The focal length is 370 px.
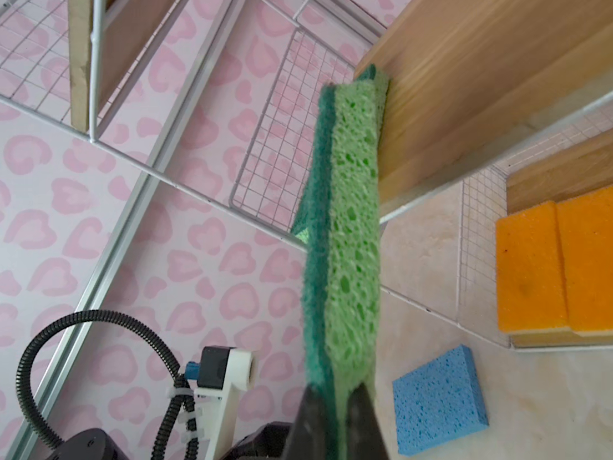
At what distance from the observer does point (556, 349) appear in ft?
1.091

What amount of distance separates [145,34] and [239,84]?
41.4 centimetres

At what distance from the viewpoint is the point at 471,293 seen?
44.8 cm

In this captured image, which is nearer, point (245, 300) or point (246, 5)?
point (246, 5)

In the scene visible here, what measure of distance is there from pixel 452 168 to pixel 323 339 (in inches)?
4.37

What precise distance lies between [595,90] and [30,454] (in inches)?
31.73

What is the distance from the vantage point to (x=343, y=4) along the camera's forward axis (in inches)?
24.50

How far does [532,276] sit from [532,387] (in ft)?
0.314

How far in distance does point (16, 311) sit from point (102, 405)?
0.199m

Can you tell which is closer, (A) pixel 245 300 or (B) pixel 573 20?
(B) pixel 573 20

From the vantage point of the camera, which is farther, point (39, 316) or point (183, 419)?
point (39, 316)

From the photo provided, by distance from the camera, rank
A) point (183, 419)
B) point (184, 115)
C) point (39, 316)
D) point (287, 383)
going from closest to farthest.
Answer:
point (183, 419)
point (184, 115)
point (39, 316)
point (287, 383)

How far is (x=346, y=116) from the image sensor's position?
11.5 centimetres

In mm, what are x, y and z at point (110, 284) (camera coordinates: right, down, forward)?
(-300, 75, 608)

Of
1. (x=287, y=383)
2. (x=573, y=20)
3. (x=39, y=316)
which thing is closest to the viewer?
(x=573, y=20)

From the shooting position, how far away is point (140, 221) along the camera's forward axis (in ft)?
2.097

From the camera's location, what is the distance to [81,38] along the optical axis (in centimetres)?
16.0

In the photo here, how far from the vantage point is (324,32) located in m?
0.653

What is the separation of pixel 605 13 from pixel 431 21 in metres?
0.139

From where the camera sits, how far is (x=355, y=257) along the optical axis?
0.097 metres

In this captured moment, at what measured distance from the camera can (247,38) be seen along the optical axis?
0.623m

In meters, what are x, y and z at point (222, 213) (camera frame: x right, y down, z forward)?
(-0.146, -0.029, 0.674)

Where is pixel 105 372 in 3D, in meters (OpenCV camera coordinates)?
(-0.332, 0.217, 0.672)
